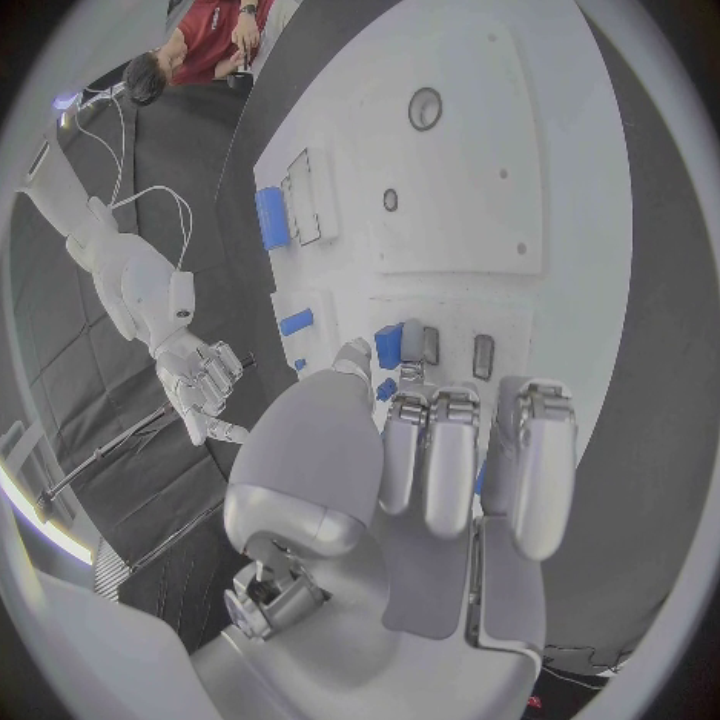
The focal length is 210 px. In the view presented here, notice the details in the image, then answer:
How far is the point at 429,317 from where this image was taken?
0.426 feet

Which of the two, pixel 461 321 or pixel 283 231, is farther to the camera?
pixel 283 231

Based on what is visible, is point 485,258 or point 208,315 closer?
point 485,258

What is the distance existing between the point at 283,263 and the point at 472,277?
0.806 ft

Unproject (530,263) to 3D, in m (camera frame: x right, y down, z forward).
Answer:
(0.082, -0.037, 0.076)

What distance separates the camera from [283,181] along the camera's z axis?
0.620 feet

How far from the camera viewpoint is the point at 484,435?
0.124 m

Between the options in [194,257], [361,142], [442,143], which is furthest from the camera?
[194,257]

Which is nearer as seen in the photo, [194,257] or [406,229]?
[406,229]

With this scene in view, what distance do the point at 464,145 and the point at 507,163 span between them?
23 mm

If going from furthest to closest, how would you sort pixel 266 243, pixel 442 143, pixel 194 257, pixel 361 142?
pixel 194 257 > pixel 266 243 > pixel 361 142 > pixel 442 143

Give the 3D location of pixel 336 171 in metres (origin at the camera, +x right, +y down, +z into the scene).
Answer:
(-0.019, -0.125, 0.146)

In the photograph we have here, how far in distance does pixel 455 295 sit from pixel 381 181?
7.7cm

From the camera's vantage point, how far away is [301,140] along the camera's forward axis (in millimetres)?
161

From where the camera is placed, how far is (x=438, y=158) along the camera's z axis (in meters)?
0.089

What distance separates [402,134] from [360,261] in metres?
0.086

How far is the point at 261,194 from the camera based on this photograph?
191 mm

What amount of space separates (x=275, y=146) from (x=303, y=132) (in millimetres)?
69

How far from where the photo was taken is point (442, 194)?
0.314 ft

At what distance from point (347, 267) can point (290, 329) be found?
0.086 m

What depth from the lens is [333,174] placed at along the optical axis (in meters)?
0.150

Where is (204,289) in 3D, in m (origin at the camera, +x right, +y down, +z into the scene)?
(-0.642, -0.237, 0.710)

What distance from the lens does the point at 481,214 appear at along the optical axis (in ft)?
0.281
